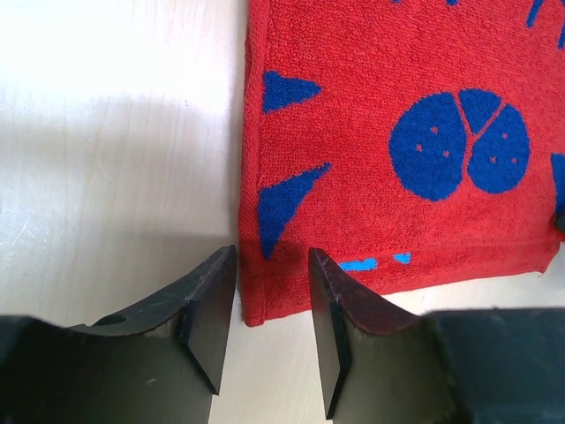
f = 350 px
the surface at (x=508, y=236) depth - 225 millimetres
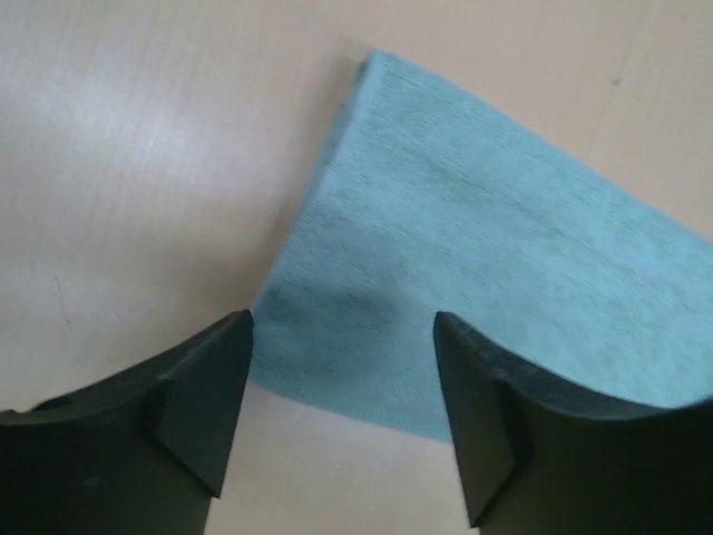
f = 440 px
the surface at (x=584, y=188) depth - 198 millimetres
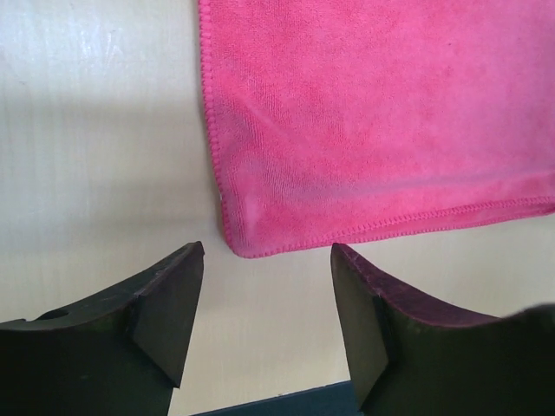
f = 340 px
the surface at (x=367, y=149) depth - 218 millimetres
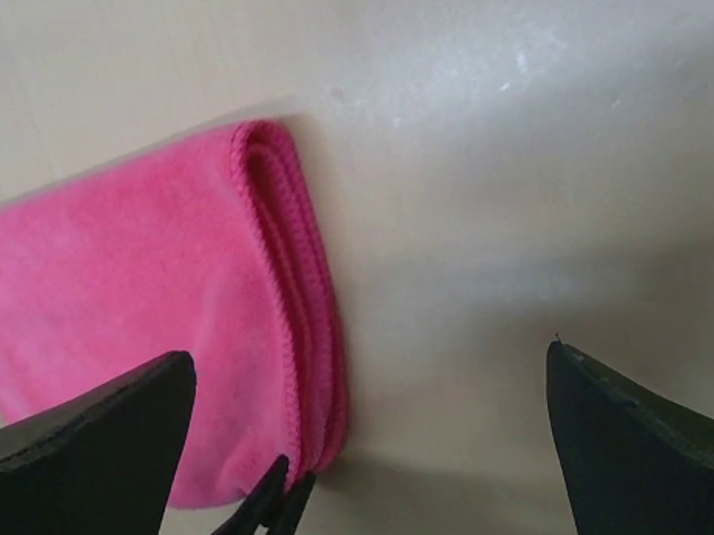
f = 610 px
the surface at (x=278, y=43) depth - 204 millimetres
